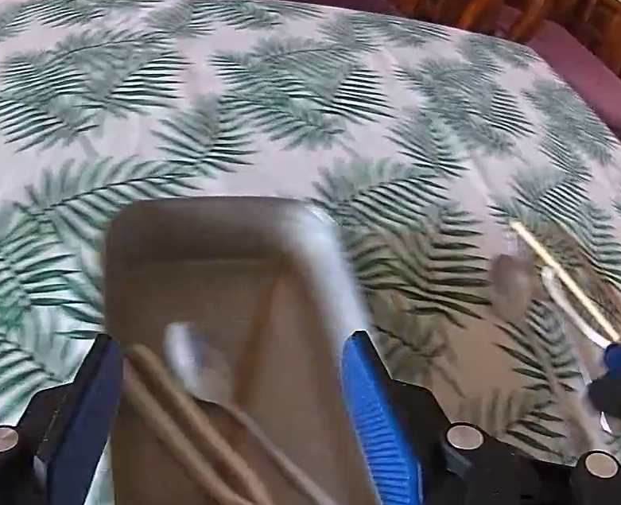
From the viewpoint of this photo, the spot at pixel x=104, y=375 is 103 mm away.
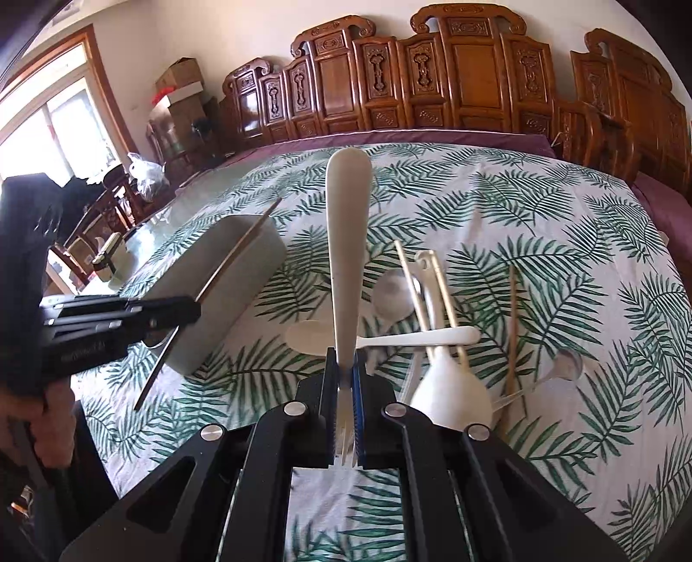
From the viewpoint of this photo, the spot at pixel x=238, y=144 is 1625 mm away.
